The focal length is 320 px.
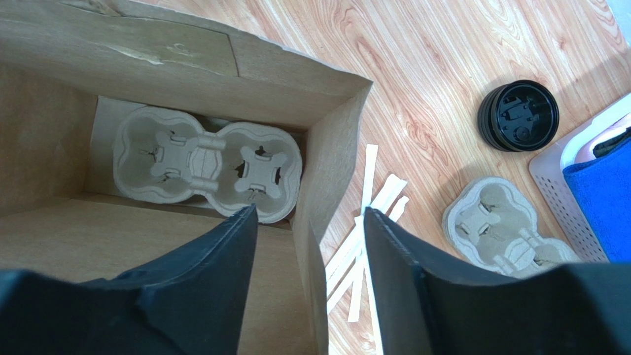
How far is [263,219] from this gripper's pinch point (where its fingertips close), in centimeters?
21.6

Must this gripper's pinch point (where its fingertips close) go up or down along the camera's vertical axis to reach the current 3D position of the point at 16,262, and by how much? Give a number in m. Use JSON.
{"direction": "down", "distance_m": 0.039}

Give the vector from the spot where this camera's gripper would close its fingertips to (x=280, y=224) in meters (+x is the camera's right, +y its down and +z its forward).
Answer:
(-0.037, 0.041, 0.240)

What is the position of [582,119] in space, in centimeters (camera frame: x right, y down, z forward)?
(39.7, -8.3, 45.9)

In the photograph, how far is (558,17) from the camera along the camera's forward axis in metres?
0.45

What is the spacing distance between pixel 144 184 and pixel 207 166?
77mm

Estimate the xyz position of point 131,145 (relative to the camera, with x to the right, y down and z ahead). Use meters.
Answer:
(-0.207, -0.036, 0.363)

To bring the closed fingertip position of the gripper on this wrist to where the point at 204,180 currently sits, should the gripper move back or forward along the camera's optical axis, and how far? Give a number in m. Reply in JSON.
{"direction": "forward", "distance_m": 0.222}

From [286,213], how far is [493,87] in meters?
0.34

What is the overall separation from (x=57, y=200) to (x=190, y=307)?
34.0 cm

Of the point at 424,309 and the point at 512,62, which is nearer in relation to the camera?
the point at 424,309

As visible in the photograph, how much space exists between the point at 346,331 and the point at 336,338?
1.7 centimetres

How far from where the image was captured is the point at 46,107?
0.974ft

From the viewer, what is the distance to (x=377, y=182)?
431 millimetres

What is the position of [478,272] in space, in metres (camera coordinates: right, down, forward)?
(0.038, 0.022, 0.072)

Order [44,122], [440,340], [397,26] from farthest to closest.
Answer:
[397,26]
[44,122]
[440,340]

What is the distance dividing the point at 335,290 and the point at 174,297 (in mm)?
391

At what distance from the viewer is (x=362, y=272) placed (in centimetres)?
42.8

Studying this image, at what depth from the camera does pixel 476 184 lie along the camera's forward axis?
0.39 metres

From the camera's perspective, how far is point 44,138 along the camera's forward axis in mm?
304

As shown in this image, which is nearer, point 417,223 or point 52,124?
point 52,124

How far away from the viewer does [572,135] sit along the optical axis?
367 millimetres

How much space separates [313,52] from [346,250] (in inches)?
10.42

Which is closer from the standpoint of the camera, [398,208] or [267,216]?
[267,216]

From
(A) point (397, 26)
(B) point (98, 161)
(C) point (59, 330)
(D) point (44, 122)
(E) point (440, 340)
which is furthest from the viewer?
(A) point (397, 26)

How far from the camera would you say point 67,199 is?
0.33 metres

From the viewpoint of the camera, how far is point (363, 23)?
0.42 m
